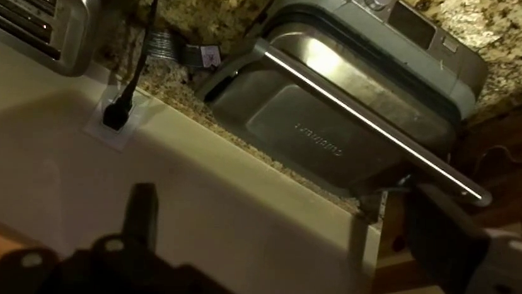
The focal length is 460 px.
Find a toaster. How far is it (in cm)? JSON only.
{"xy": [372, 91], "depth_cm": 55.8}
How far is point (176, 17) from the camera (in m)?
0.751
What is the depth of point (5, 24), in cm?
61.1
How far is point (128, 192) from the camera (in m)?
0.689
